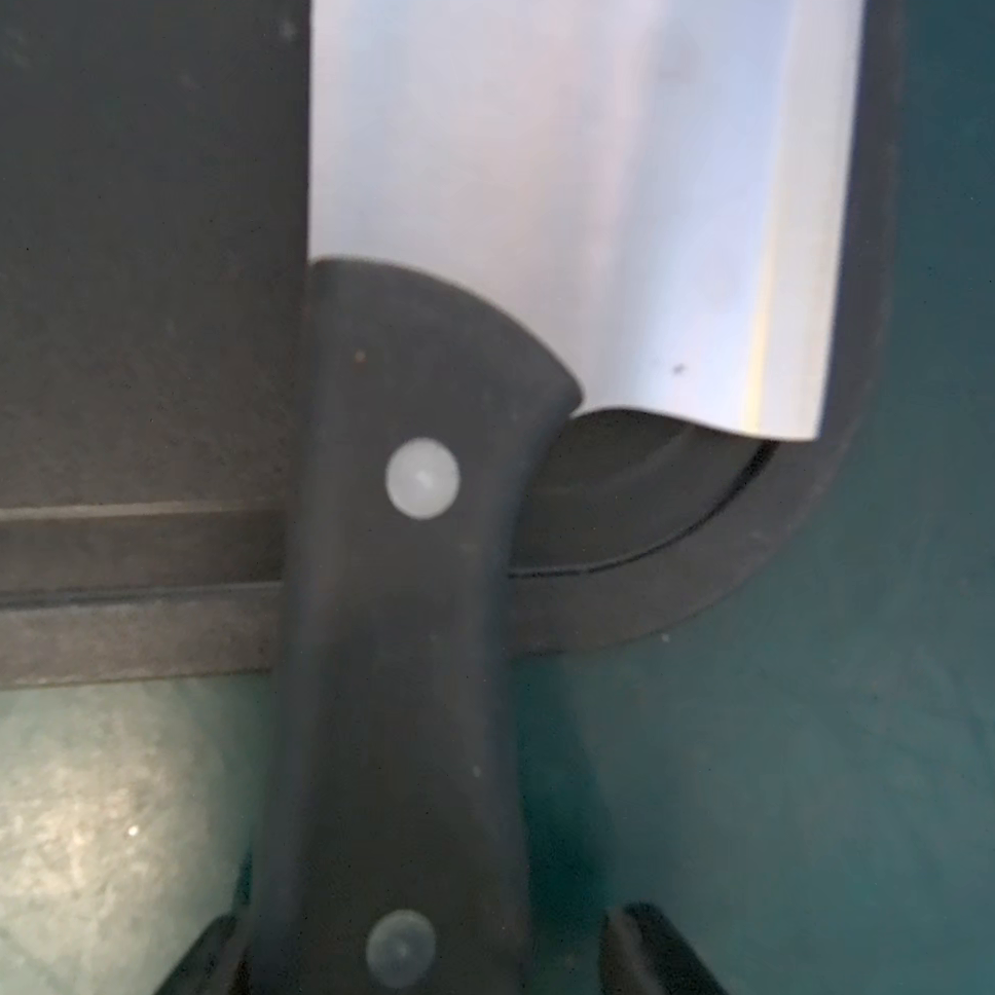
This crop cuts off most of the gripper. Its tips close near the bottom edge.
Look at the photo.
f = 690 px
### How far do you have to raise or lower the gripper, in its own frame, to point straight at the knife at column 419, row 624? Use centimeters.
up 5.3

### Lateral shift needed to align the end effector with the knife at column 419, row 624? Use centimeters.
left 0.4

